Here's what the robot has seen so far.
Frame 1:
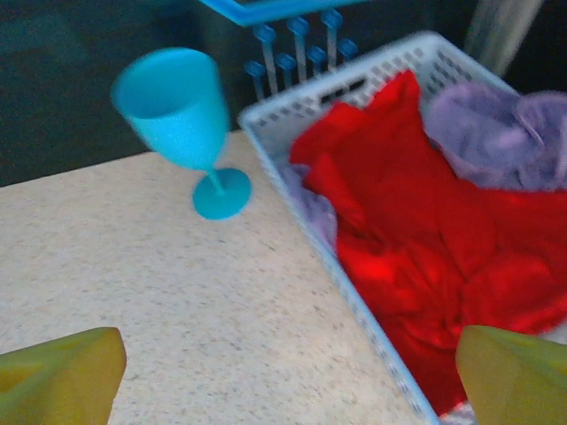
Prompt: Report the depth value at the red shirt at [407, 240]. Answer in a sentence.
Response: I'd estimate 11.9 in.

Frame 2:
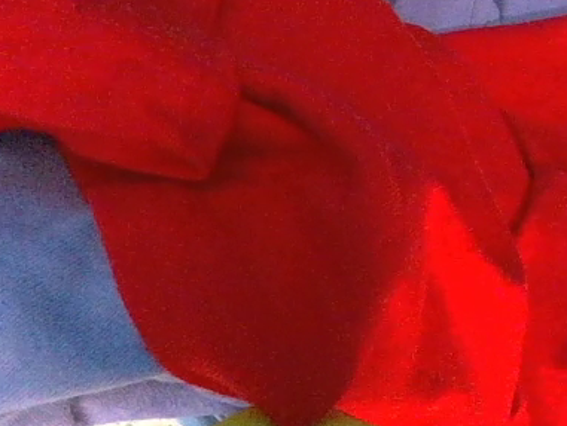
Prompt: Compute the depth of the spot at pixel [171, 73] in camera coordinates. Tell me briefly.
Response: About 4.5 in.

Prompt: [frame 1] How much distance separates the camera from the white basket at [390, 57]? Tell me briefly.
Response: Looks like 15.3 in.

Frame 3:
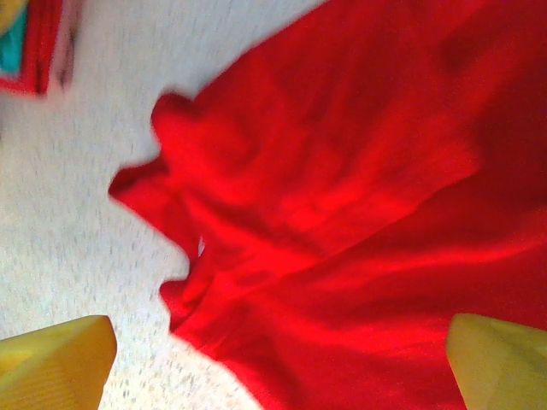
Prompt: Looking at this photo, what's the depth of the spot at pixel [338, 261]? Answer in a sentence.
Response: The camera is 7.9 in from the spot at pixel [338, 261].

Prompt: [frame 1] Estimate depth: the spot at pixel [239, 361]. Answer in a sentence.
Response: I'd estimate 12.7 in.

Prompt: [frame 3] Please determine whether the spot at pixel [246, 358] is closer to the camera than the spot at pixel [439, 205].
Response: no

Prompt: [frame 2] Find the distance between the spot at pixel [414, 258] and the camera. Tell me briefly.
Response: Estimated at 4.5 in.

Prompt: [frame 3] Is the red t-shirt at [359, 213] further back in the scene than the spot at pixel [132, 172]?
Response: no

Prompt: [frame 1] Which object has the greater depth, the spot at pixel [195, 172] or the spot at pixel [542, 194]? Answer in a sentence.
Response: The spot at pixel [195, 172], it's more distant.

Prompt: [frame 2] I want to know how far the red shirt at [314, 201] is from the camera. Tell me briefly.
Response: Depth: 4.6 in.

